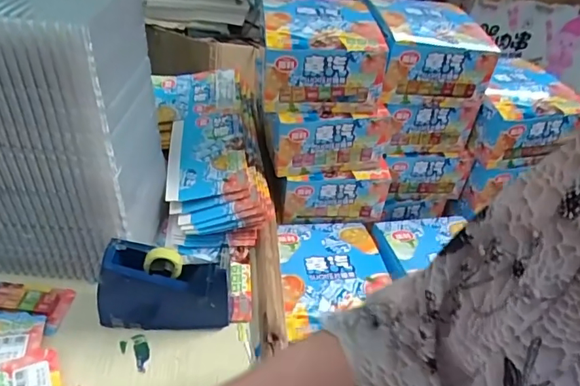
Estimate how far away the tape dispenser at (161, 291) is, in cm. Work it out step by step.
Edge pixels: (97, 284), (228, 291)
Physical span ≈ 13.8 cm
Span in the image = √((228 − 97)² + (291 − 284)²) = 131 px
Focal length ≈ 500 px
Distance = focal length × physical span ÷ span in the image = 500 × 13.8 ÷ 131 = 52.7 cm
